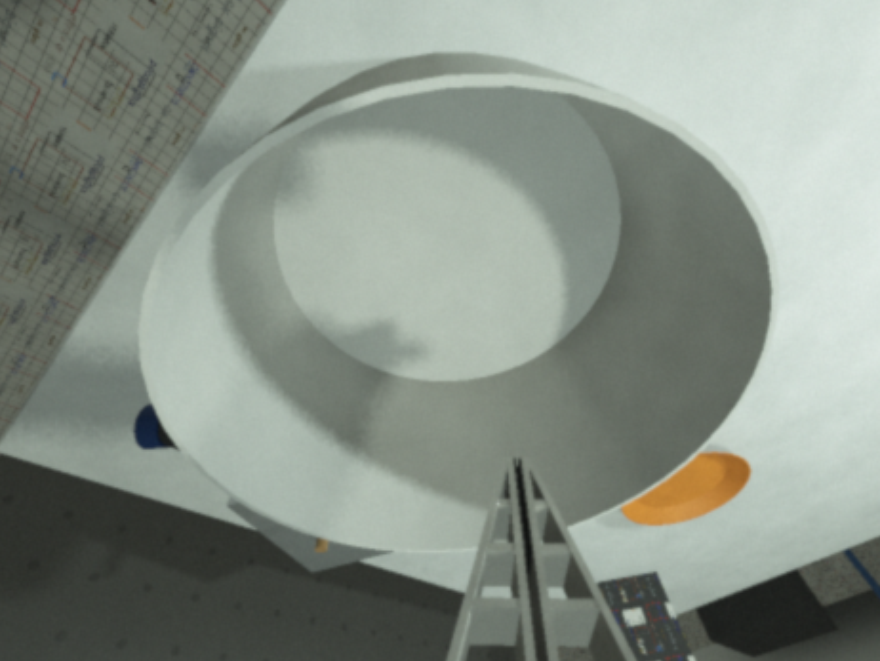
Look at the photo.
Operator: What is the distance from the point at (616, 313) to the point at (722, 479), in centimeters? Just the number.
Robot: 31.5
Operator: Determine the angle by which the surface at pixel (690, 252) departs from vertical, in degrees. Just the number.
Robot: 1
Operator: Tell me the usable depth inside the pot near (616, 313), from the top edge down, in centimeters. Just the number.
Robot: 12.3
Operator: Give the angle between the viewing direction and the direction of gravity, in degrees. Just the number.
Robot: 38
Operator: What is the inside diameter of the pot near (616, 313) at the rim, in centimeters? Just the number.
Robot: 21.5
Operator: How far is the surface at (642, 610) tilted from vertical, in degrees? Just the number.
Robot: 0
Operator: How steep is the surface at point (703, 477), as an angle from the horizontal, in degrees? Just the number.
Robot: 0
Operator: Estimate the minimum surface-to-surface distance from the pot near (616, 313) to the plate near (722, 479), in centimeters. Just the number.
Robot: 19.3
